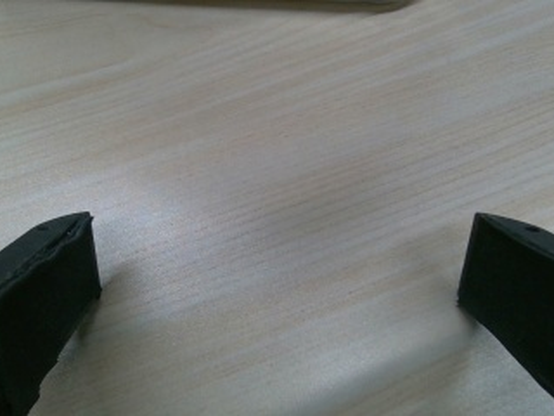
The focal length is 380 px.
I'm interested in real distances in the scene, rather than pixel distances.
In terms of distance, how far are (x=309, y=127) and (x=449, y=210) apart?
0.162 ft

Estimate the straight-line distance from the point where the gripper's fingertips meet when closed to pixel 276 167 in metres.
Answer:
0.020

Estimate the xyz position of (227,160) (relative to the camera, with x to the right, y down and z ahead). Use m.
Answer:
(-0.016, -0.015, 0.117)

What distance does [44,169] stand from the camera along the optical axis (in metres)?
0.110

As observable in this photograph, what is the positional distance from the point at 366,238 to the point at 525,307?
0.138 feet

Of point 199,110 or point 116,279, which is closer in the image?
point 116,279

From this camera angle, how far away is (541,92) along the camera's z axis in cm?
13.8

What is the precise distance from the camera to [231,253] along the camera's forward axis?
0.340 feet

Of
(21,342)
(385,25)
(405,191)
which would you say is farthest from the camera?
(385,25)

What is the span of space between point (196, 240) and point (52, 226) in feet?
0.127

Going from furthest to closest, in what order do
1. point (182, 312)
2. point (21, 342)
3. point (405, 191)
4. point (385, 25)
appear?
1. point (385, 25)
2. point (405, 191)
3. point (182, 312)
4. point (21, 342)

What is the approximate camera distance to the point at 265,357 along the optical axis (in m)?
0.093

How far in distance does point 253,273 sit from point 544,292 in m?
0.062

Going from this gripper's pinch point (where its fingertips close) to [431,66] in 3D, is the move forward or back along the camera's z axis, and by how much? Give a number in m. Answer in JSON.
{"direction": "forward", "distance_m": 0.026}

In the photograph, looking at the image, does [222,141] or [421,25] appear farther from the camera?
[421,25]

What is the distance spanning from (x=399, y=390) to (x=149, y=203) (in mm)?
82

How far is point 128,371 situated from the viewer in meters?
0.089

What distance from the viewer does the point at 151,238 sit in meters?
0.104

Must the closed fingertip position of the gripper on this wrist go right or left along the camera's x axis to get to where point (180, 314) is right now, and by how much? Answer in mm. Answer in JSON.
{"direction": "left", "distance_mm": 25}

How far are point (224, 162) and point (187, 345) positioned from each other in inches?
2.15

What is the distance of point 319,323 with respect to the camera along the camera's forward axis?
0.098 m

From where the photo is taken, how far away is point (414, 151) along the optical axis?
0.404 feet

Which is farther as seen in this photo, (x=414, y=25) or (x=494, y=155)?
(x=414, y=25)

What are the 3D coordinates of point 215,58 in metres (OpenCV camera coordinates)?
(-0.023, -0.055, 0.135)

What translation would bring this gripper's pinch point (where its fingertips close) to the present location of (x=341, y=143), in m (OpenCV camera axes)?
(0.021, -0.028, 0.009)

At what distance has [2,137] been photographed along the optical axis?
11.4 centimetres

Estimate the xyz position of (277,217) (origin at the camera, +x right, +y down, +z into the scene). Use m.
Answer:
(0.000, 0.003, 0.110)
